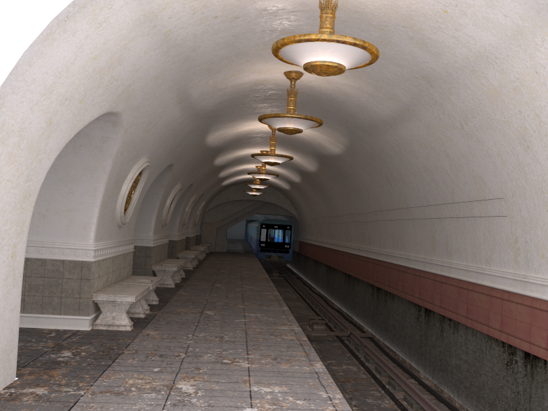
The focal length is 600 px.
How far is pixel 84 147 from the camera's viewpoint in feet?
26.6

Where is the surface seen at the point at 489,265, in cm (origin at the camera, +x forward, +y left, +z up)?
(832, -305, -85)

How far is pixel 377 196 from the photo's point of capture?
14.1 m

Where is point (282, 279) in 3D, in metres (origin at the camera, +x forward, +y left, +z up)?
(32.03, -0.46, -3.99)

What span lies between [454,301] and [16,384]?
6641mm

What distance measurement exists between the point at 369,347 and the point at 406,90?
628 cm

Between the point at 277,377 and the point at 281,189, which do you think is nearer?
the point at 277,377

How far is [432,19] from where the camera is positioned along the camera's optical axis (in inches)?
239

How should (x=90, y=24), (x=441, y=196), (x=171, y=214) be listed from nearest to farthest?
(x=90, y=24)
(x=441, y=196)
(x=171, y=214)

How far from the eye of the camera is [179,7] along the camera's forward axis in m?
5.69

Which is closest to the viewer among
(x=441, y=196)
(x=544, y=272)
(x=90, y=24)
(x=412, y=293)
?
(x=90, y=24)

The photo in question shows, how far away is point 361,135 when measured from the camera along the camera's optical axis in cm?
1186

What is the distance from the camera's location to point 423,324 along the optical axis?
11371mm

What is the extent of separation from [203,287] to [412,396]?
6.99m

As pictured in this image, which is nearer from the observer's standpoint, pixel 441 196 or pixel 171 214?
pixel 441 196

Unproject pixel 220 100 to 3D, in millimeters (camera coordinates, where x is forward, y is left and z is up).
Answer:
(10447, 922, 1802)

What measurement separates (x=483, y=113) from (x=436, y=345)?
504 cm

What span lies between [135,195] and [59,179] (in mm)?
2338

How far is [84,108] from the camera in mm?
6083

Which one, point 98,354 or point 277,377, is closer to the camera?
point 277,377

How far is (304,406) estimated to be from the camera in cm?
537

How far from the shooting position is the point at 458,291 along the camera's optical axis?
944 cm

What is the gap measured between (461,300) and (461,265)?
0.55 meters
